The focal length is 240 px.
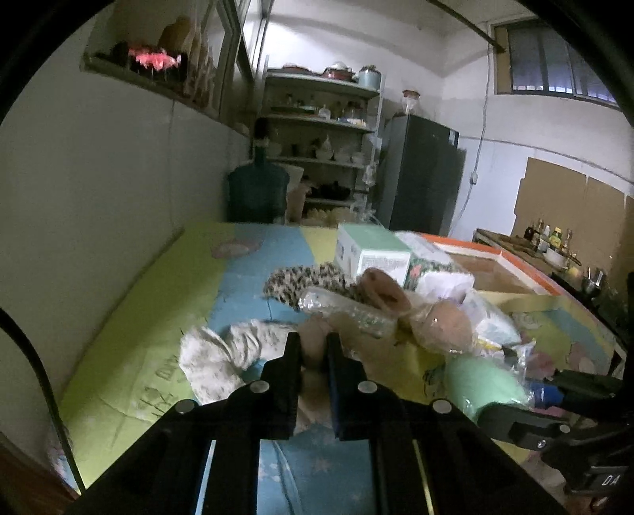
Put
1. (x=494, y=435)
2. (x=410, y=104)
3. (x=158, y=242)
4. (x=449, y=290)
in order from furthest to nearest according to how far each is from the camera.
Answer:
(x=410, y=104)
(x=158, y=242)
(x=449, y=290)
(x=494, y=435)

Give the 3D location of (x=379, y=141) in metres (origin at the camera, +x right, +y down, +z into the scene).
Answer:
(0.631, -1.314, 2.053)

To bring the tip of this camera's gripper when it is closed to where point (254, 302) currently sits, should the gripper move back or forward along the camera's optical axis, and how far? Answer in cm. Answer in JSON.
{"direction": "forward", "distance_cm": 12.1}

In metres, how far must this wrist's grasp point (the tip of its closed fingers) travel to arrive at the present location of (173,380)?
0.116

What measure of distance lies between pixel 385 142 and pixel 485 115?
3.434 feet

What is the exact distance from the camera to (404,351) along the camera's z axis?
0.166 m

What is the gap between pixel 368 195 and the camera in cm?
215.6

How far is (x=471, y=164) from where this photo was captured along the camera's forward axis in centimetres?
173.4

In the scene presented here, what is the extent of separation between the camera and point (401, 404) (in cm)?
6.5

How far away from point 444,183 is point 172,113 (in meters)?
2.215

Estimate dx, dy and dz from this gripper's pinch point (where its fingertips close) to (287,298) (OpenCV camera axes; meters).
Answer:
(-0.026, -0.014, 0.104)

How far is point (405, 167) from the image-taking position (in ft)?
5.784

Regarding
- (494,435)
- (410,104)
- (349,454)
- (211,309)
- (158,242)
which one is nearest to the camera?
(494,435)

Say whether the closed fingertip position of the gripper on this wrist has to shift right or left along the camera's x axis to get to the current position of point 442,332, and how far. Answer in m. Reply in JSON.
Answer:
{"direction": "right", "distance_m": 0.089}

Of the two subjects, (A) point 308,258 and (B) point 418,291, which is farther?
(A) point 308,258

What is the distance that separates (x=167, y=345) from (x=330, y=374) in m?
0.164

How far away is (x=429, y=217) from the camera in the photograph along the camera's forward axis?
205.8 cm

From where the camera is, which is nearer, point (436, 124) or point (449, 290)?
point (449, 290)

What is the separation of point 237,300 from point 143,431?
16.9 cm

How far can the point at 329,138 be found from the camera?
6.352ft

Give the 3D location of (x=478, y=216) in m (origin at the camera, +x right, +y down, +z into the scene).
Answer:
(1.443, -0.524, 1.744)

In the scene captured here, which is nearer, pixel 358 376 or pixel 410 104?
pixel 358 376

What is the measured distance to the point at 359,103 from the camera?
1.842 metres

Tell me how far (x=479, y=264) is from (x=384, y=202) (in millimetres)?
1763

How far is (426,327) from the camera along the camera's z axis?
0.156 metres

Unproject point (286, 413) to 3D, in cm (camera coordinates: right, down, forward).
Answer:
(-0.9, 4.3, 6.7)

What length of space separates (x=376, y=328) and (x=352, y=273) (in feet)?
0.340
